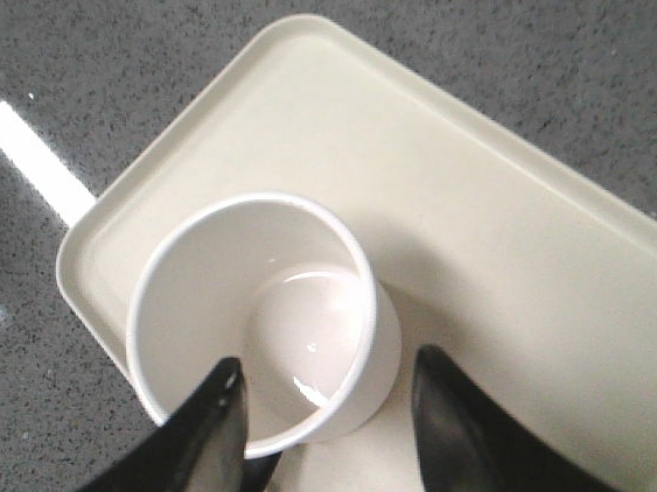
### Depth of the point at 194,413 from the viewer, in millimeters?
Approx. 90 millimeters.

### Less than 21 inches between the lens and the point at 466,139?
Yes.

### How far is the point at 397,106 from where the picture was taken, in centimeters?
Approx. 31.5 centimeters.

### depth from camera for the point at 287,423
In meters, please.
Approx. 0.273 meters.

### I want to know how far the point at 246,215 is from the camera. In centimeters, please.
Approx. 23.0 centimeters.

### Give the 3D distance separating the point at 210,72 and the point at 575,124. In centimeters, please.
Approx. 21.7 centimeters.

